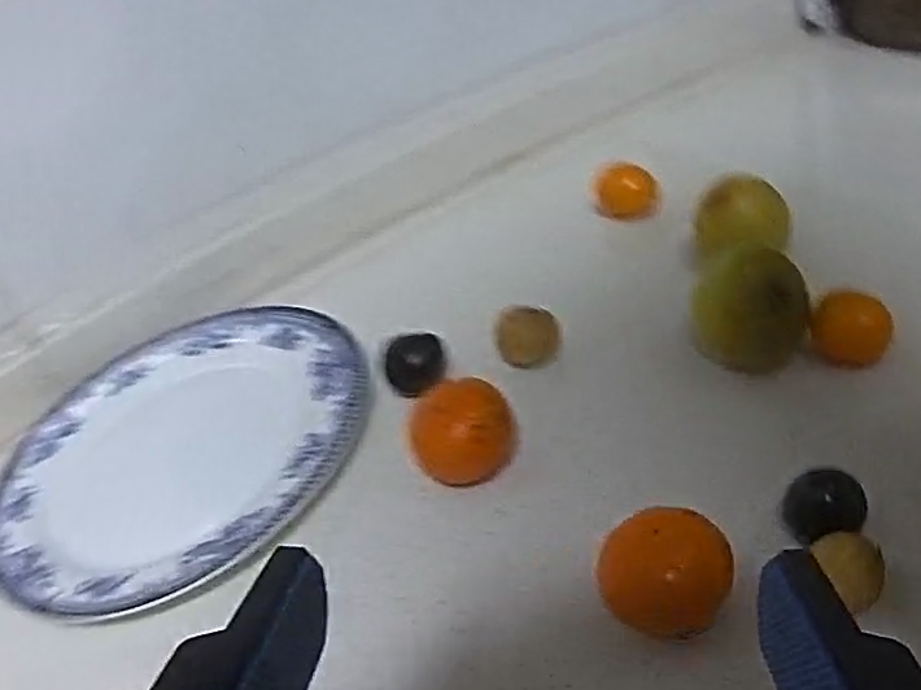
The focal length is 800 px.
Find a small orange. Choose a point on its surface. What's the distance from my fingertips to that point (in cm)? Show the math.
Where the fingertips would meet: pixel (538, 561), depth ≈ 13.1 cm
Small orange: pixel (662, 572), depth ≈ 21.9 cm
Ahead = object depth − fingertip depth = 21.9 − 13.1 = 8.8 cm
Right of the fingertips ≈ 3.5 cm
Down from the fingertips ≈ 2.7 cm
Total distance = √(ahead² + right² + down²) = √(8.8² + 3.5² + 2.7²) = 9.8 cm
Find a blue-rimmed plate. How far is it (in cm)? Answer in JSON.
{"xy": [186, 455], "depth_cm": 36.2}
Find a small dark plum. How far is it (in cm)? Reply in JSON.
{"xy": [820, 502], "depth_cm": 23.9}
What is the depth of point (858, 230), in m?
0.404
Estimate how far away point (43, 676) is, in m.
0.262
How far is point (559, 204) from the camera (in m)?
0.505
